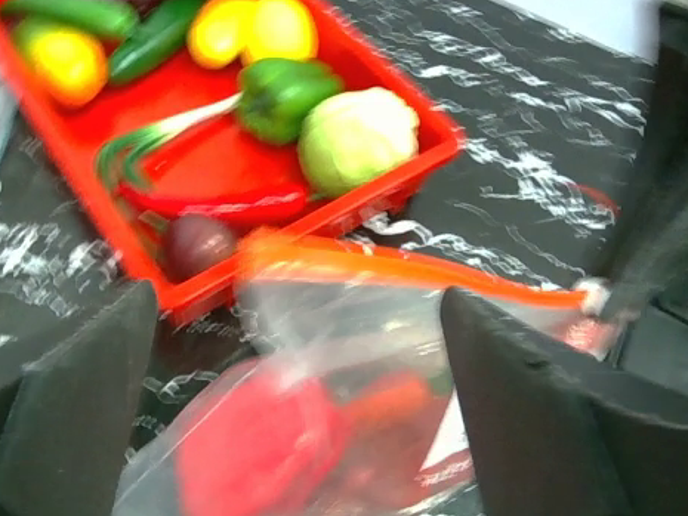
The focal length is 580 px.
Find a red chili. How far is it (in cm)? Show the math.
Position in the image: (262, 207)
Endpoints: (129, 202), (305, 207)
Span in the image = sqrt((305 - 129)^2 + (207 - 202)^2) = 176 px
Real span: about 14.6 cm
Depth = focal length * real span / span in the image = 580 * 14.6 / 176 = 48.1 cm
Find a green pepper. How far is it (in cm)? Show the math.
Position in the image: (281, 89)
Endpoints: (246, 129), (311, 61)
Span in the image = sqrt((311 - 246)^2 + (129 - 61)^2) = 94 px
Real span: about 8.8 cm
Depth = focal length * real span / span in the image = 580 * 8.8 / 94 = 54.3 cm
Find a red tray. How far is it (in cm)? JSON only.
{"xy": [230, 163], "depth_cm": 54.4}
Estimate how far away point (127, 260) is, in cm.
39.2
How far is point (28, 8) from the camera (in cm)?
55.4
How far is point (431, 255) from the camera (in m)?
0.514
